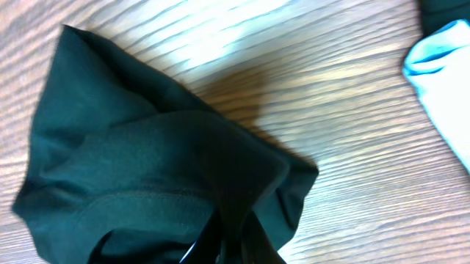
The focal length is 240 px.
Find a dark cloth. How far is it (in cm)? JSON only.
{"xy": [131, 140], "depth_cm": 18.3}
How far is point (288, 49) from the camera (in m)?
0.174
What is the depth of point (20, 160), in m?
0.231
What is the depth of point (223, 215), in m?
0.080
